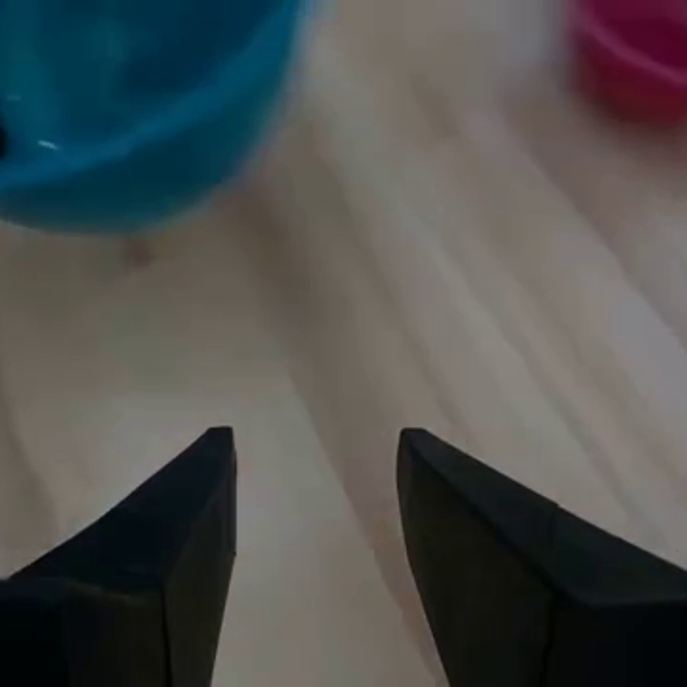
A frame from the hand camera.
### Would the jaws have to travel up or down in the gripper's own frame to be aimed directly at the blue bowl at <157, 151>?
The gripper should go up.

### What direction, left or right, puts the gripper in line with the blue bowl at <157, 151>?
That's left.

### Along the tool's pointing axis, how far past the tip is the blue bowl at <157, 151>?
The blue bowl at <157, 151>: 8.0 cm.

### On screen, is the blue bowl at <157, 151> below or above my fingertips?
The blue bowl at <157, 151> appears above the fingertips in the image.

